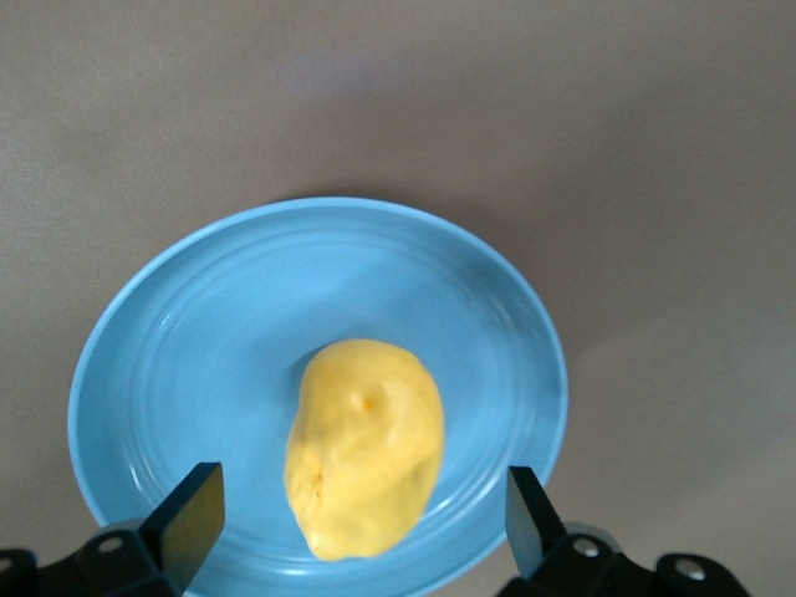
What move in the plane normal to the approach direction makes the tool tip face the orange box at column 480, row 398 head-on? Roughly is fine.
orange box not visible
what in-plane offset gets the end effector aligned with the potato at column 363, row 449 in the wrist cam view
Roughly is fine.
left: 3 millimeters; up: 3 millimeters
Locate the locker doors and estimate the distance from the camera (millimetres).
no locker doors in view
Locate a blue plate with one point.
column 188, row 361
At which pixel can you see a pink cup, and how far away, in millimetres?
not in frame
